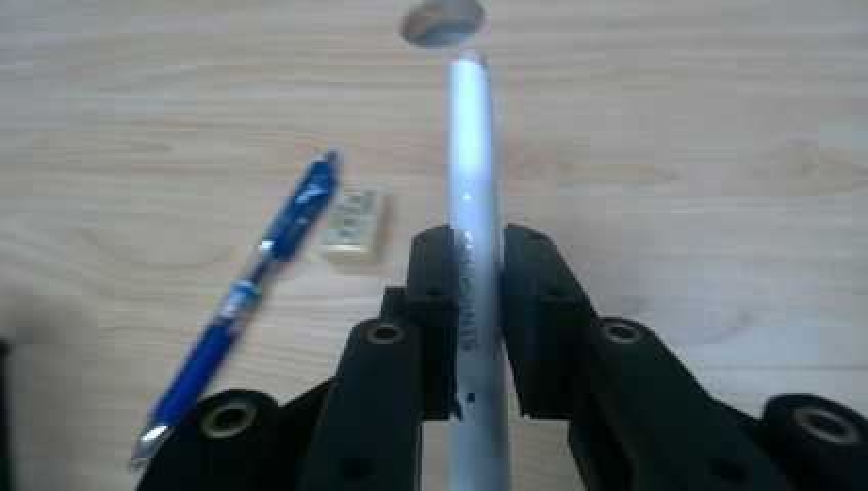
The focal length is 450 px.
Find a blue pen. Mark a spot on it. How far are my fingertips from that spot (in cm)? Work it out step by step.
Where the fingertips would meet: pixel (468, 271), depth ≈ 11.2 cm
Blue pen: pixel (279, 244), depth ≈ 19.2 cm
Ahead = object depth - fingertip depth = 19.2 - 11.2 = 8.0 cm
Right of the fingertips ≈ -7.5 cm
Down from the fingertips ≈ -0.7 cm
Total distance = √(ahead² + right² + down²) = √(8.0² + (-7.5)² + (-0.7)²) = 11.0 cm
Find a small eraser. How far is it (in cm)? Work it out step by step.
Pixel: (351, 236)
Opposite edges: (353, 189), (353, 264)
Size in the image = 264 - 189 = 75 px
Real size ≈ 3.3 cm
Depth = focal length · real size / size in the image = 450 · 3.3 / 75 = 19.8 cm
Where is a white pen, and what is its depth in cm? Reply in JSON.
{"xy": [480, 449], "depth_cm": 8.5}
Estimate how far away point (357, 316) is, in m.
0.177
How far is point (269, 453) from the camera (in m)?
0.055
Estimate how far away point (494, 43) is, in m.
0.242
